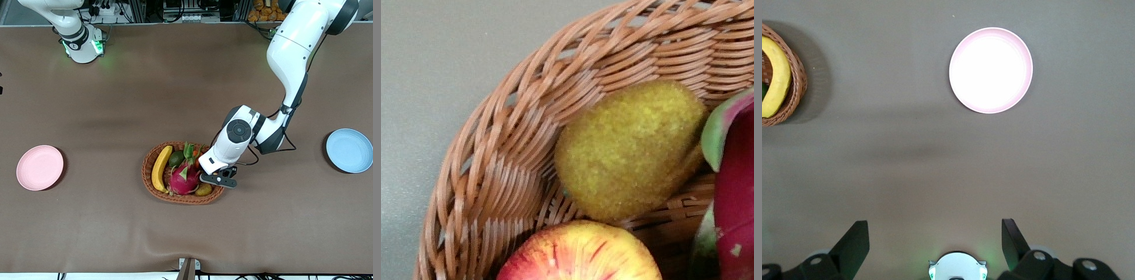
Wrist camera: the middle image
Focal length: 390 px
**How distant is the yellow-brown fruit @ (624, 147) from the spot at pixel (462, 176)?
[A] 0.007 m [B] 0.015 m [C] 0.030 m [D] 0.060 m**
[D]

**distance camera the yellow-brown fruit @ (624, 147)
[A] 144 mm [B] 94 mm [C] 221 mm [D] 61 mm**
[A]

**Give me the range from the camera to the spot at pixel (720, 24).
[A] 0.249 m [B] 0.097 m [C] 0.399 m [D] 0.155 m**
[D]

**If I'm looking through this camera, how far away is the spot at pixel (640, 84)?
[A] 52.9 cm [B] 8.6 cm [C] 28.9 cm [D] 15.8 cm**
[D]

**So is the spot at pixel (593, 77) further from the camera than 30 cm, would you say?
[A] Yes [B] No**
[B]

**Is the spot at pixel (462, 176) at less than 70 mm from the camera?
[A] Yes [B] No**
[B]

